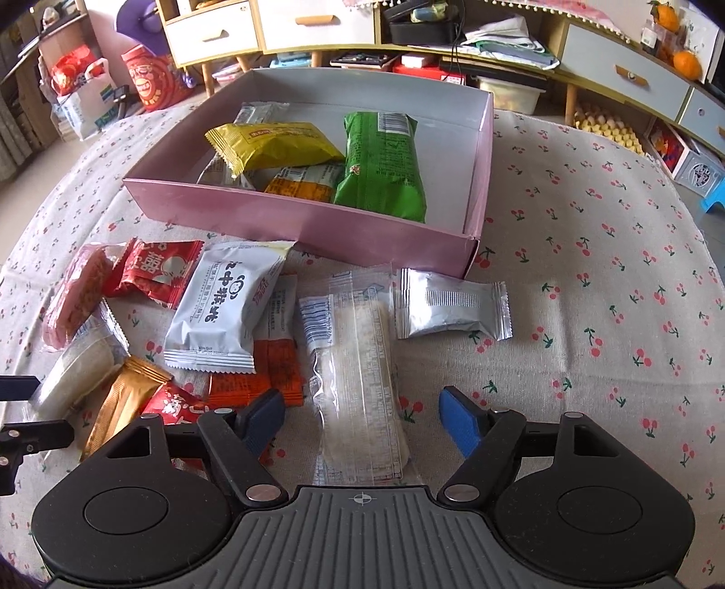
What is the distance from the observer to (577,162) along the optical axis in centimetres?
25.8

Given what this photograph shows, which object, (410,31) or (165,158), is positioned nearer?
(165,158)

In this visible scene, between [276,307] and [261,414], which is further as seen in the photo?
[276,307]

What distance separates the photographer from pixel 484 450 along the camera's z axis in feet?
0.23

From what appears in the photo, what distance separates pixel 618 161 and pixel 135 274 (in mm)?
440

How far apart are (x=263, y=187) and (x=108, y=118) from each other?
1.71 metres

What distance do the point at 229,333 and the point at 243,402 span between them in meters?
0.03

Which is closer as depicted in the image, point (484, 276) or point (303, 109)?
point (484, 276)

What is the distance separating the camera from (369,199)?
0.18 meters

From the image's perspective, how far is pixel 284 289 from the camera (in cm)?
18.3

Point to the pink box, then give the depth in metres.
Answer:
(317, 222), 0.175 metres

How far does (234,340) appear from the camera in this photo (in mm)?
148

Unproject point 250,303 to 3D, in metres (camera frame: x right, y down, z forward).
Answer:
(-0.055, -0.004, 0.159)

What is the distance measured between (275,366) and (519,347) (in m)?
0.13

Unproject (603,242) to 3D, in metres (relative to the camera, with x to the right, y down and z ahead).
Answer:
(0.182, -0.053, 0.206)

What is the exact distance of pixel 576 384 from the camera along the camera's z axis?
15.7 centimetres

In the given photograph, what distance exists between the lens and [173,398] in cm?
13.7

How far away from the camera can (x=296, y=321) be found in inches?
7.14
